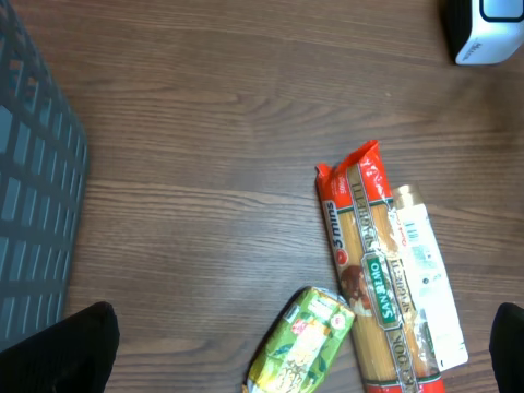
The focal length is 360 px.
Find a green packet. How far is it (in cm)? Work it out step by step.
Location: (290, 366)
Edges: (270, 334), (331, 364)
Size in pixels = sqrt((331 - 270)^2 + (364 - 334)^2) = 68 px
True size: about 6.7 cm
Distance = focal length * true size / size in pixels = 360 * 6.7 / 68 = 35.5 cm
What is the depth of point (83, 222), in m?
0.38
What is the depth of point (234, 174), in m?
0.42
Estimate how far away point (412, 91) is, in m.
0.49
